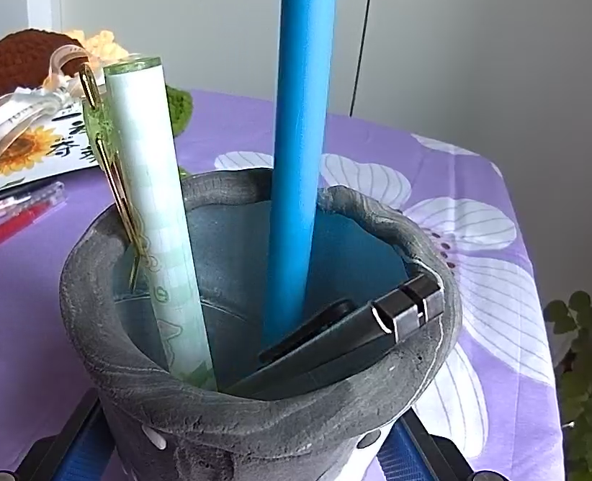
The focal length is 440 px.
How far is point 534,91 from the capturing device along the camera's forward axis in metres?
0.544

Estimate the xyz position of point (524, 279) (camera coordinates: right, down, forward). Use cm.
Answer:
(14.4, 2.1, 25.2)

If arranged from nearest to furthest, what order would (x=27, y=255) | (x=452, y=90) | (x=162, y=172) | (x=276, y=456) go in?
(x=276, y=456)
(x=162, y=172)
(x=27, y=255)
(x=452, y=90)

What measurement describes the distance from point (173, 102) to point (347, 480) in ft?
1.153

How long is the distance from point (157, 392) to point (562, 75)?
26.21 inches

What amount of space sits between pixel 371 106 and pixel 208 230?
57.2 cm

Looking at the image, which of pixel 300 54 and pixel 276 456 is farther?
pixel 300 54

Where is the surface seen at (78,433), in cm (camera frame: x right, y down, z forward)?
(-4.6, 4.1, 8.1)

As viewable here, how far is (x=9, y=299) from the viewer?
0.181 m

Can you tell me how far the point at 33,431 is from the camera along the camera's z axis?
0.130 meters

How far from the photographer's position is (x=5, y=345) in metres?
0.159

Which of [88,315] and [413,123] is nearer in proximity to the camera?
[88,315]

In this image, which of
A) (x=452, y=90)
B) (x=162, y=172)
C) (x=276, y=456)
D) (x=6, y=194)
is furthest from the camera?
(x=452, y=90)

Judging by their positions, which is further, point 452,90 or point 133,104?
point 452,90

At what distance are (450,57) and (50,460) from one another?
62.7cm

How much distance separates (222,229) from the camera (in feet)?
0.339

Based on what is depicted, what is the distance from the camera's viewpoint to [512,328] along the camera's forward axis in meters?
0.215

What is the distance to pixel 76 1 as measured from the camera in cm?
61.3

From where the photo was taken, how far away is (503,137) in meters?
0.594

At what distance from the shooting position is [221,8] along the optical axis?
58.5 centimetres

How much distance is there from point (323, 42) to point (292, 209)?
34 millimetres

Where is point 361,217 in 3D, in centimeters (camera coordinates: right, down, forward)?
(1.4, -0.5, 9.7)

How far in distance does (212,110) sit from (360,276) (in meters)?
0.349
